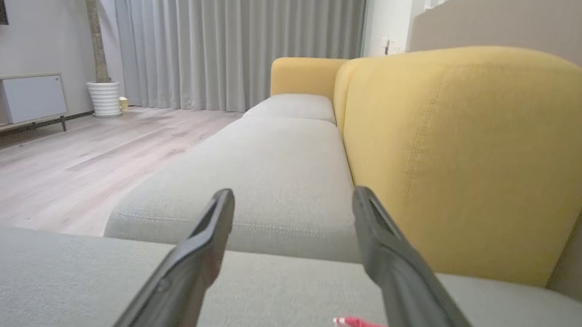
Please report the distance between the lens and the spot at pixel (x=228, y=120).
(a) 323.7 centimeters
(b) 648.7 centimeters
Answer:
(a)
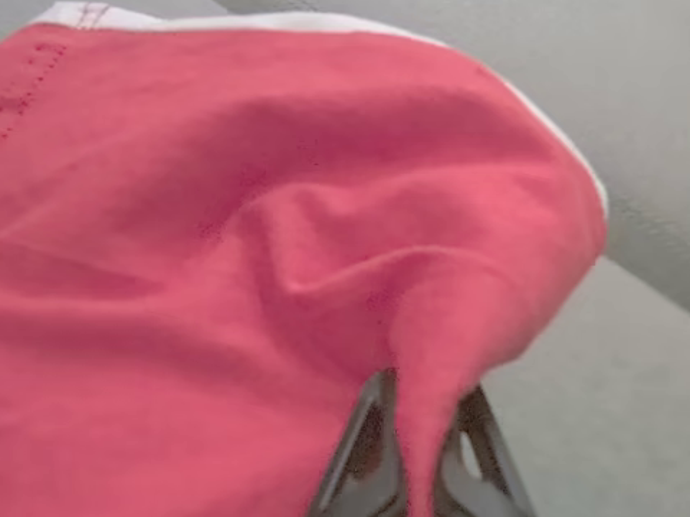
Please report the distance between the lens and the spot at pixel (x=460, y=490).
(a) 7.4 centimeters
(b) 14.9 centimeters
Answer:
(a)
